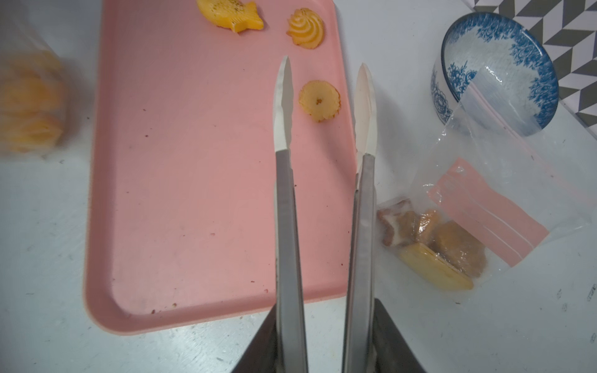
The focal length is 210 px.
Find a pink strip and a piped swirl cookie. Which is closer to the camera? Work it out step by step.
Pink strip: pixel (483, 218), depth ≈ 15.9 cm
Piped swirl cookie: pixel (305, 28), depth ≈ 22.3 cm
Compare the depths: 15.9 < 22.3
Closer to the camera: pink strip
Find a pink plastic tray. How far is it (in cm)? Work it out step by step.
Location: (194, 200)
Endpoints: (220, 28), (220, 318)
Apparent size = 318 - 28 = 290 px
Actual size ≈ 26.2 cm
Depth = focal length · actual size / apparent size = 210 · 26.2 / 290 = 19.0 cm
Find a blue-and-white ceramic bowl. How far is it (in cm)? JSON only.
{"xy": [503, 64], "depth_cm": 24.6}
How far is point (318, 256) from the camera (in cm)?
18.5
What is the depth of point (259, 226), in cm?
18.4
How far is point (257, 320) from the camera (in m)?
0.171
